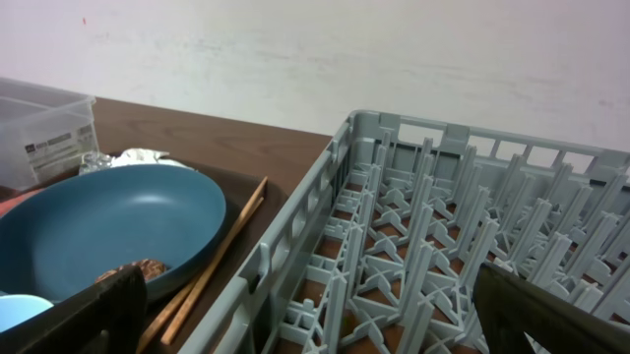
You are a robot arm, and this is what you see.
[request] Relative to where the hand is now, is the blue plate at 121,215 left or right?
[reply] left
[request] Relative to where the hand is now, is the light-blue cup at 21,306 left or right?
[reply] left
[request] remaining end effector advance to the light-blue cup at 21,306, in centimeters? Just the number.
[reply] 6.0
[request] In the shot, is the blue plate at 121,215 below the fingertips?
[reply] no
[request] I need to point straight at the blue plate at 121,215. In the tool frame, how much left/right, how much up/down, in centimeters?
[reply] left 22.2, then down 12.4
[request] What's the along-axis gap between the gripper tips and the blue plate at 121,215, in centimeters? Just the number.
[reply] 24.1
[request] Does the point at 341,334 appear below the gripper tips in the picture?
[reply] yes
